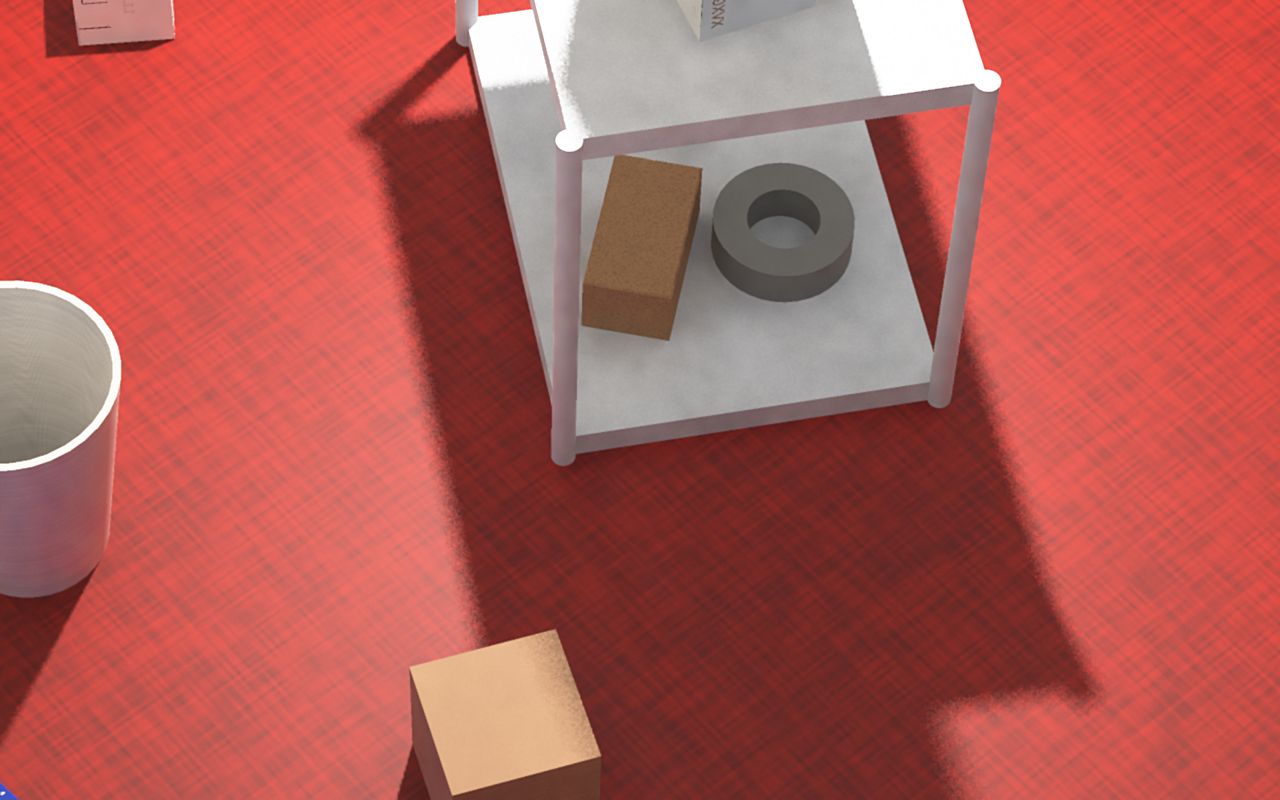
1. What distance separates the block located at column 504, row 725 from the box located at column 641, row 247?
My estimate is 0.25 metres.
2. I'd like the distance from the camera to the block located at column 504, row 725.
It's about 1.58 metres away.
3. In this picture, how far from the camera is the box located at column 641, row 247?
1.73 metres.
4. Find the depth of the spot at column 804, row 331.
Close to 1.75 metres.
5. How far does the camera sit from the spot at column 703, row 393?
That's 1.73 metres.
